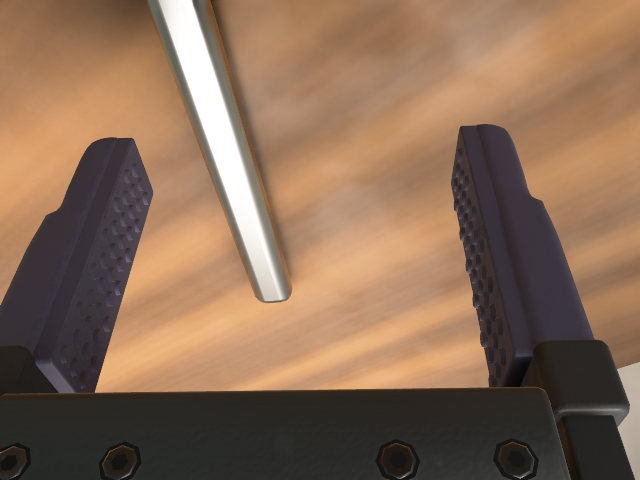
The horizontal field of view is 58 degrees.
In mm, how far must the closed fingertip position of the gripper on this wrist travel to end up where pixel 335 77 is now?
39

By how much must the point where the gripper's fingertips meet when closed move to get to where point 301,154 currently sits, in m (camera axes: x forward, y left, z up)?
(0.048, 0.001, 0.008)

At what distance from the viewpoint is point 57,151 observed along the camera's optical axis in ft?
0.581

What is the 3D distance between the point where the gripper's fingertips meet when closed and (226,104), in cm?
3.5

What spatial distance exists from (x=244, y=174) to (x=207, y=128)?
1.9 centimetres

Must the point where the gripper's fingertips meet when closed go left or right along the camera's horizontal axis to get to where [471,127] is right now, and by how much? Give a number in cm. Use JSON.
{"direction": "right", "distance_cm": 3.6}

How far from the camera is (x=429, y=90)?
159 mm

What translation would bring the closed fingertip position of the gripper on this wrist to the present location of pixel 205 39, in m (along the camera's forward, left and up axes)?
(0.009, 0.022, 0.030)

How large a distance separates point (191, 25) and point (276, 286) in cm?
10.2

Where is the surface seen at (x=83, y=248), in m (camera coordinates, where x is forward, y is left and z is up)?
(0.103, 0.042, -0.002)

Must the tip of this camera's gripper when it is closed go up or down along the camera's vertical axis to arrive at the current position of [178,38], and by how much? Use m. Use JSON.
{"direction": "up", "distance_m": 0.030}

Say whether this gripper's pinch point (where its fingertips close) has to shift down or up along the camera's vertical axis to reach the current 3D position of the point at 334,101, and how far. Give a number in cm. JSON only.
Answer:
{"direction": "up", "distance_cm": 2.1}

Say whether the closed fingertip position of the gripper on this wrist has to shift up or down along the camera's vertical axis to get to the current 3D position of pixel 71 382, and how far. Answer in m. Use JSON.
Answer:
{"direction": "down", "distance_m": 0.041}

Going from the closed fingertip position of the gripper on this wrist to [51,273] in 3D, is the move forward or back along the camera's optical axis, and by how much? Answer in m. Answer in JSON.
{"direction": "back", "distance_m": 0.031}

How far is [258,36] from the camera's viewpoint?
14.8 centimetres

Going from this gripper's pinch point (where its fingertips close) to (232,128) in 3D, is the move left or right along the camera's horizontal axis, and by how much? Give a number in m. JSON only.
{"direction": "left", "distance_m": 0.019}

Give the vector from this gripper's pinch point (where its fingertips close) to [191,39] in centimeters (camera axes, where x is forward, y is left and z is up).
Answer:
(0.9, 2.6, 3.0)

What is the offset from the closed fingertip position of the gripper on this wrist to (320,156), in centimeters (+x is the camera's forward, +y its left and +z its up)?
(4.8, -0.5, 0.8)

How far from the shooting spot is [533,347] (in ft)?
0.279
